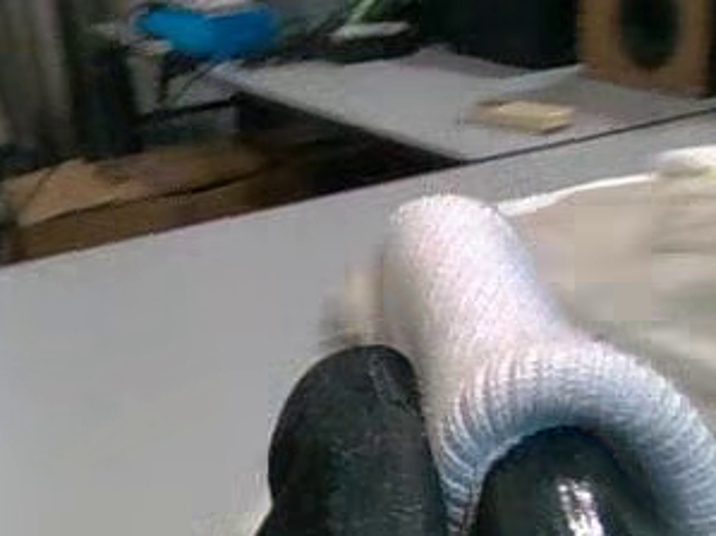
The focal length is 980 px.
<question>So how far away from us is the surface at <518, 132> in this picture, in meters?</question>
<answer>1.043 meters.</answer>
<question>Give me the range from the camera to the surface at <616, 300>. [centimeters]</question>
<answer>37.3 centimeters.</answer>
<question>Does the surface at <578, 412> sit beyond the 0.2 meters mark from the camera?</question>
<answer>No.</answer>
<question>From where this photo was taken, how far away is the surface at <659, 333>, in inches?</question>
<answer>14.0 inches.</answer>
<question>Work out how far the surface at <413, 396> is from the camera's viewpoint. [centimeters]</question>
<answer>8.2 centimeters.</answer>
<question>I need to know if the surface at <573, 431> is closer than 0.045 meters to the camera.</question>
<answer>No.</answer>
